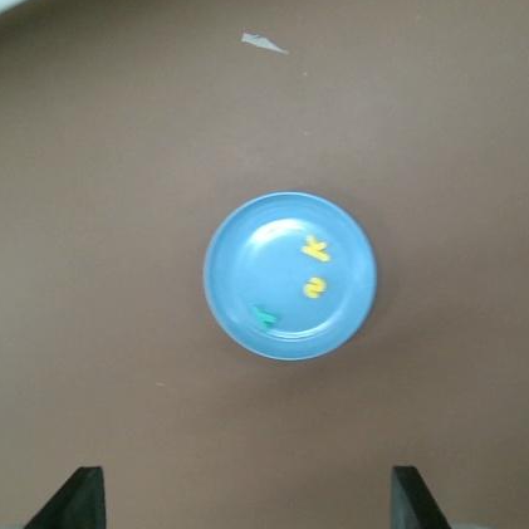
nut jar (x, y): No nut jar in view
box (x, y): Not visible
blue plate (x, y): x=251, y=255
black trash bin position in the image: Not in this picture
